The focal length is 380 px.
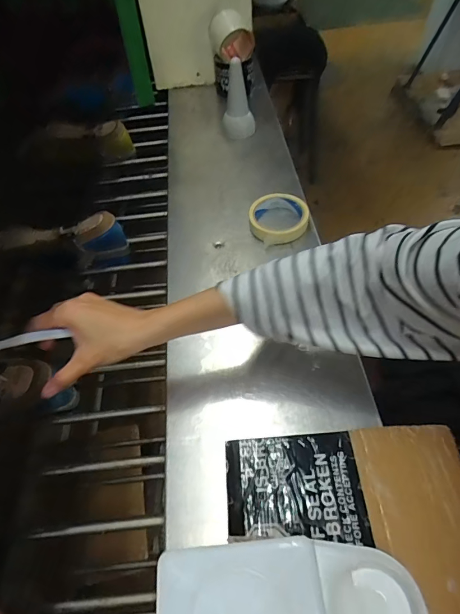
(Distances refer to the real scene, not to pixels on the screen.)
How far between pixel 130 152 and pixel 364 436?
2.429 ft

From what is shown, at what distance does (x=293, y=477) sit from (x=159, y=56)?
47.53 inches

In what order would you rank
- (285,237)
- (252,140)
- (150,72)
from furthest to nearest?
(150,72) > (252,140) > (285,237)

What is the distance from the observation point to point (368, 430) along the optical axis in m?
0.400

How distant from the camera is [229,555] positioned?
0.255 meters

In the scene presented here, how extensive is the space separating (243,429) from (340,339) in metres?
0.147

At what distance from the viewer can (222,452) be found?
0.400 m

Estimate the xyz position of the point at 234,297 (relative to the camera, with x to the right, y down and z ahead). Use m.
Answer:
(0.004, -0.010, 0.364)

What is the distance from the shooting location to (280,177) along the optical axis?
69.1cm

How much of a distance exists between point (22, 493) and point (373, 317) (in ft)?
2.462

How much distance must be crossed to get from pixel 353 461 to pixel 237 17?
2.970 feet

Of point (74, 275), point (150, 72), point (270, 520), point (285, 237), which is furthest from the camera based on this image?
point (150, 72)

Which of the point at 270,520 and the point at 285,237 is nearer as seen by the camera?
the point at 270,520

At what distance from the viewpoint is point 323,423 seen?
16.22 inches

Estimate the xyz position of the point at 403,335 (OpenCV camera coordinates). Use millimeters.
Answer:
(163, 27, 353)

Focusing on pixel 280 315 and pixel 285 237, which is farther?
pixel 285 237

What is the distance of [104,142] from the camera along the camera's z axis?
2.585 feet

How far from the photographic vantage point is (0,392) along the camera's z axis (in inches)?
17.69

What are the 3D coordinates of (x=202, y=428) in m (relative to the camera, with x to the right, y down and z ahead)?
(-0.031, 0.135, 0.417)

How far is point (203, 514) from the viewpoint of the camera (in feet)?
1.210

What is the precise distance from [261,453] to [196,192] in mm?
470

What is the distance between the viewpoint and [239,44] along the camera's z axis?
852 millimetres

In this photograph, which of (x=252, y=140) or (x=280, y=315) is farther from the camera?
(x=252, y=140)
